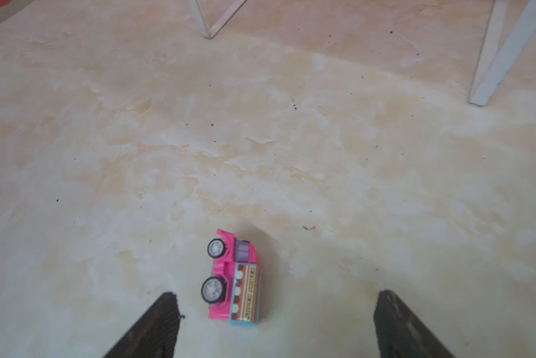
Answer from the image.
Right now, the pink truck is 7.7 centimetres from the gripper tips.
